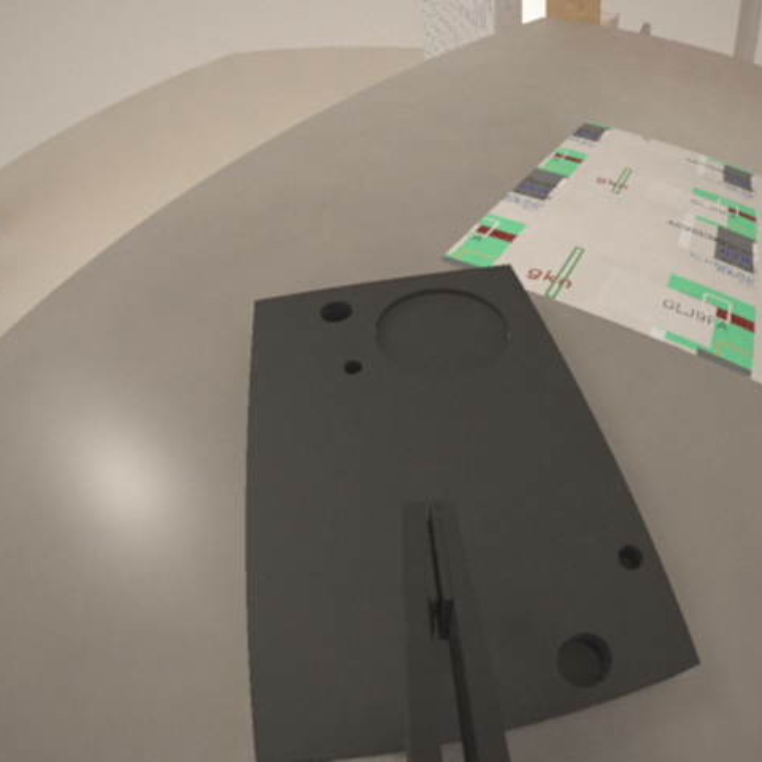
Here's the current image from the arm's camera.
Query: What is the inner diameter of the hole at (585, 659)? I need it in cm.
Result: 1.5
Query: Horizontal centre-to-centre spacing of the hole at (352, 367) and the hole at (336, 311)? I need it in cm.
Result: 3.4
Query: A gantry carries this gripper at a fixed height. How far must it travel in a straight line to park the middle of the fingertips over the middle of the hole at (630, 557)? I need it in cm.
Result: 6.0
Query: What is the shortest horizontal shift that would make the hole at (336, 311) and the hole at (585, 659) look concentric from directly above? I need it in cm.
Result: 16.0
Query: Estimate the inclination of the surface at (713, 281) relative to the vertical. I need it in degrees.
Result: 90
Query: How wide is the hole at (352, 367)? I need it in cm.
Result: 0.7
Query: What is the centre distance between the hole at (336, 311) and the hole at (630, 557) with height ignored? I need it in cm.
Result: 14.7
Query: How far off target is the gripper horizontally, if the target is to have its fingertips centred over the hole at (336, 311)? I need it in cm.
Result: 11.4
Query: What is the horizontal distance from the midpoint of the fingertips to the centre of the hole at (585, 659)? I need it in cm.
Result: 5.2
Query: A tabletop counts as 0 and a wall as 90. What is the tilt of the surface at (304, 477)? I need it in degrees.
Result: 0
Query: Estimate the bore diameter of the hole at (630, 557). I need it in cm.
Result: 0.8
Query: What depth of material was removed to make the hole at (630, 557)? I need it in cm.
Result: 0.9
